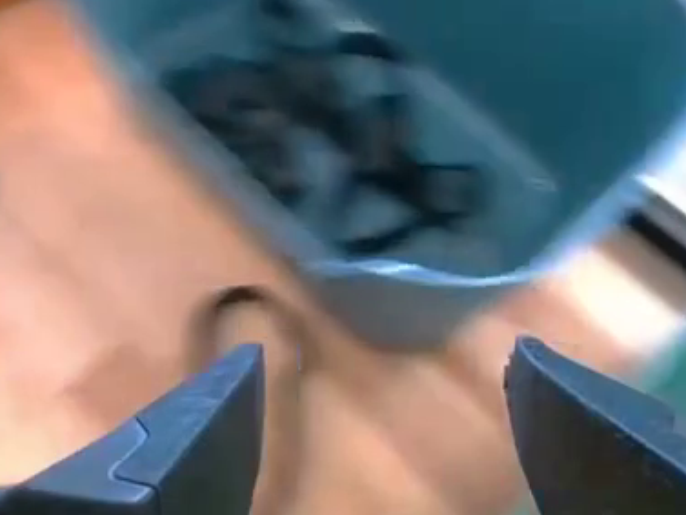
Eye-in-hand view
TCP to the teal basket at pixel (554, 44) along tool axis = 222 mm
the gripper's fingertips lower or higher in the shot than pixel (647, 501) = higher
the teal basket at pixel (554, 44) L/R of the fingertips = right
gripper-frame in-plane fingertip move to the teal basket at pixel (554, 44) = 99 mm right, 55 mm up
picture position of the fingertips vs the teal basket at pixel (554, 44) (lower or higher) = lower
